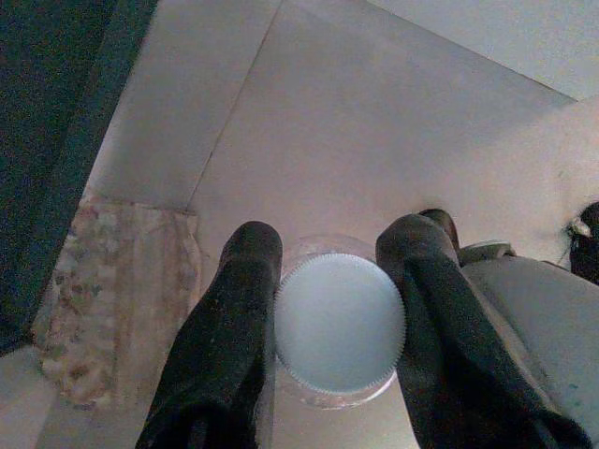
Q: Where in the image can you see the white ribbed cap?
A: <339, 323>
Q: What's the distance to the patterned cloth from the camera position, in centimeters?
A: 60.1 cm
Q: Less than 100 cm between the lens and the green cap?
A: I don't see a green cap.
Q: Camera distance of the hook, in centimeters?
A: There isn't a hook in this view.
